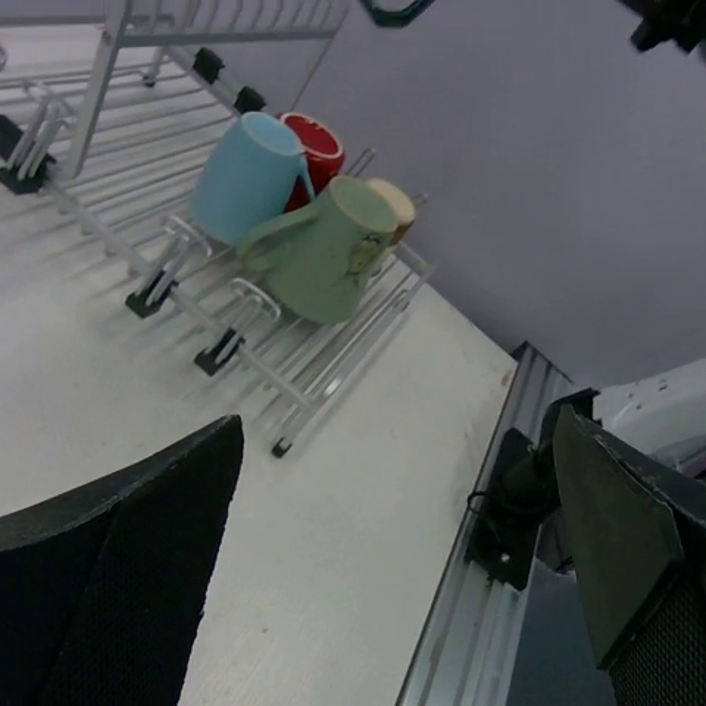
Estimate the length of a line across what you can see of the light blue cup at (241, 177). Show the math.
Physical size ≈ 12.0 cm
Edges: (191, 209), (300, 142)
Apparent size = √((300 − 191)² + (209 − 142)²) = 128 px
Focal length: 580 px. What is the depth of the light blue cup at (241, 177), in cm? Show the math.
Distance from the camera = focal length × physical size ÷ apparent size = 580 × 12.0 ÷ 128 = 54.4 cm
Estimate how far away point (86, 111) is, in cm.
38.7
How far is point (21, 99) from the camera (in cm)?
55.4
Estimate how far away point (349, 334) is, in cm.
64.6
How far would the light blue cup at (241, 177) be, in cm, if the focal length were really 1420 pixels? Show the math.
Distance from the camera = focal length × physical size ÷ apparent size = 1420 × 12.0 ÷ 128 = 133.1 cm
